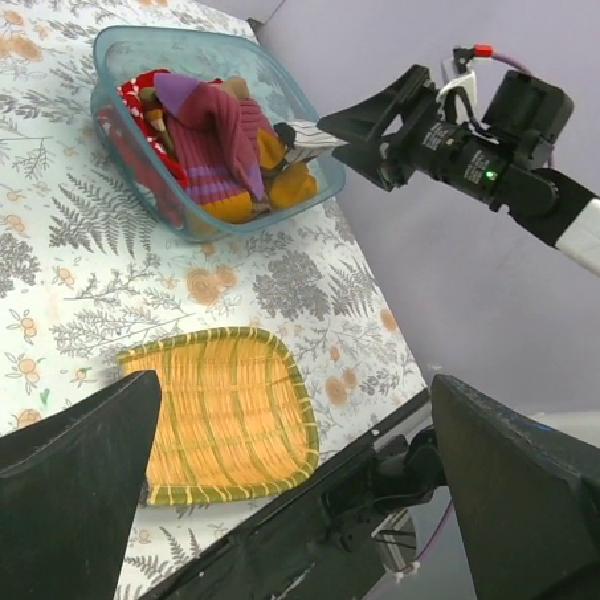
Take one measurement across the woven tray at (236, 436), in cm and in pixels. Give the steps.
Real span ≈ 15.6 cm
Opposite edges: (205, 331), (237, 498)
Span in the image = √((237 - 205)² + (498 - 331)²) = 170 px
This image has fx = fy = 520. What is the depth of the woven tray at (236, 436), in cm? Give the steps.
Distance = focal length × real span / span in the image = 520 × 15.6 / 170 = 47.7 cm
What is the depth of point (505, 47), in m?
0.729
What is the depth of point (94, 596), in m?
0.105
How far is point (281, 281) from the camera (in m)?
0.675
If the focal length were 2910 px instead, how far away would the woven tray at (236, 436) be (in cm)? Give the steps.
Distance = focal length × real span / span in the image = 2910 × 15.6 / 170 = 267.0 cm
